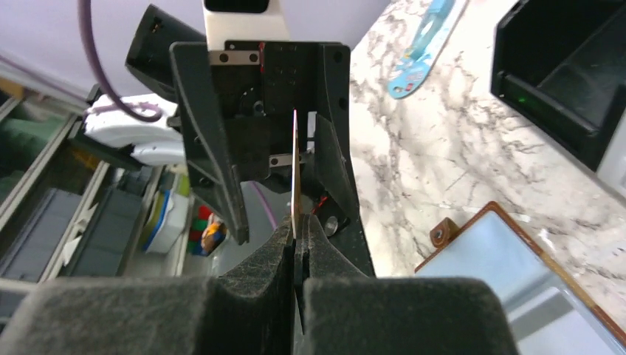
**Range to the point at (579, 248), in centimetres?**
22.6 cm.

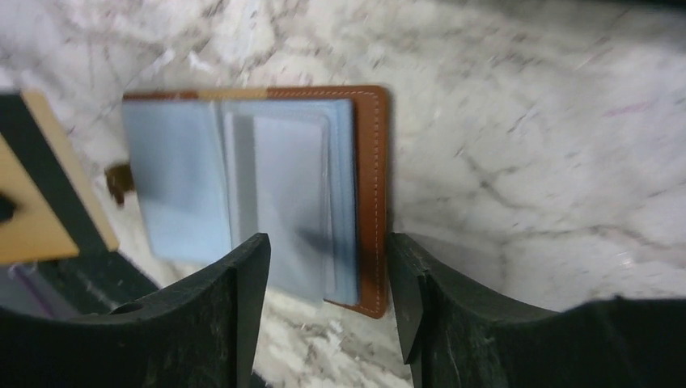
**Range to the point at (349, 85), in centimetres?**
14.1 cm.

